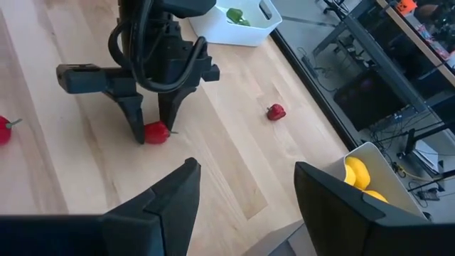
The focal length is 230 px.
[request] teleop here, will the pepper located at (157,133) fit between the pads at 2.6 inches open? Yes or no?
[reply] Yes.
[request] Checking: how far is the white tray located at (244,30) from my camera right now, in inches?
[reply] 18.9 inches.
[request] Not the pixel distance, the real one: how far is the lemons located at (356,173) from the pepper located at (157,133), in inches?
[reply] 14.1 inches.
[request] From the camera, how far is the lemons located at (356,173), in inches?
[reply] 16.7 inches.
